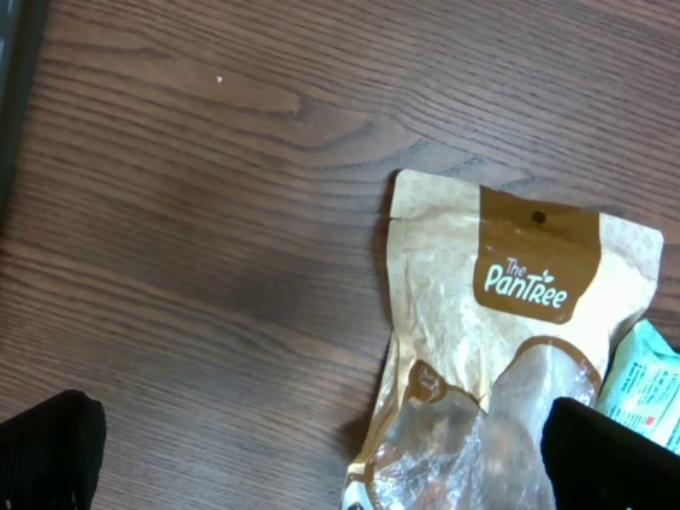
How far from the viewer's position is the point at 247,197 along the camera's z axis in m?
0.249

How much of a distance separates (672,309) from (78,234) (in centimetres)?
33.7

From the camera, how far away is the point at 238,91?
0.791 feet

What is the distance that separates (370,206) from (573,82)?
0.125m

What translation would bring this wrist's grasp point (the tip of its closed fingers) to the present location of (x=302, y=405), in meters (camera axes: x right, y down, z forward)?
(-0.017, 0.054, 0.172)

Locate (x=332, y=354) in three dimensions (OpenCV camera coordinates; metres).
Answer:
(-0.005, 0.057, 0.264)

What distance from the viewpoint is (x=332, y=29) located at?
0.239 m

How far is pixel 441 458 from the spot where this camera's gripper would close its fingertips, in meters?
0.164

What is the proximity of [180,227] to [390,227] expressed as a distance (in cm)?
11.4

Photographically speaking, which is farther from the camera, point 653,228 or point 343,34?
point 653,228

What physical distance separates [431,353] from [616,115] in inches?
6.41

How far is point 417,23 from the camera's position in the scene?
0.792ft

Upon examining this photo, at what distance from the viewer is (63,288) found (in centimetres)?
25.0

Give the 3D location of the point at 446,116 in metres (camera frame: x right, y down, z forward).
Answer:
(0.057, -0.074, 0.249)

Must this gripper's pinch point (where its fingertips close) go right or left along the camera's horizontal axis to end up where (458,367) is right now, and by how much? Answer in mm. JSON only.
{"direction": "right", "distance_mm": 63}

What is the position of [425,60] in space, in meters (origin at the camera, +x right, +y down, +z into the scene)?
(0.045, -0.102, 0.244)

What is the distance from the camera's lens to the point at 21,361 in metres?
0.255

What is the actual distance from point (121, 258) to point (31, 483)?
7.54 inches

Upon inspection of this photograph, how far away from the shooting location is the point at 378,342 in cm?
26.4

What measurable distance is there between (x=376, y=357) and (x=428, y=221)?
87 millimetres

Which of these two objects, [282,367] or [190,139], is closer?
[190,139]

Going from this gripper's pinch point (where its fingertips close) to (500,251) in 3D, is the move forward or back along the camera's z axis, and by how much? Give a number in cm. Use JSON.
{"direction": "forward", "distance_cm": 13.2}

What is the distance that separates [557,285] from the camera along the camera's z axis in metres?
0.238

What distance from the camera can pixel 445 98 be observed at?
247 millimetres
